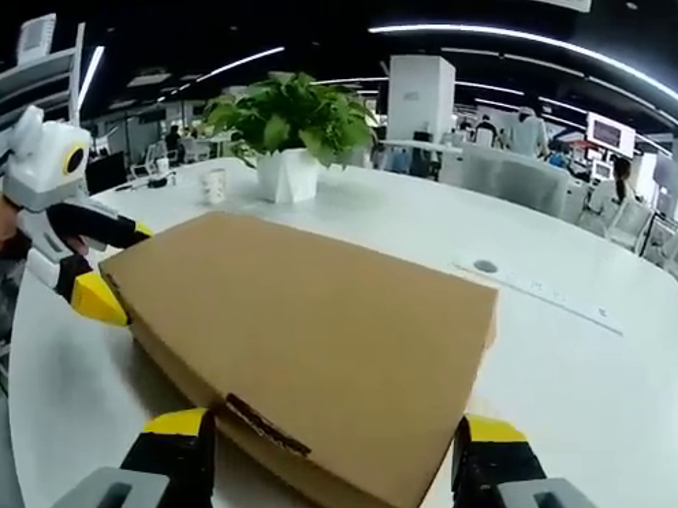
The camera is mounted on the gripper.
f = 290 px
depth at the small cup at 218,185 (metres):
0.65
the white pot at 298,175 camera distance (metres):
0.63
more distant of point 120,142 / point 500,212:
point 120,142
point-to-point distance the white pot at 298,175–the small cup at 218,185 (metres):
0.21
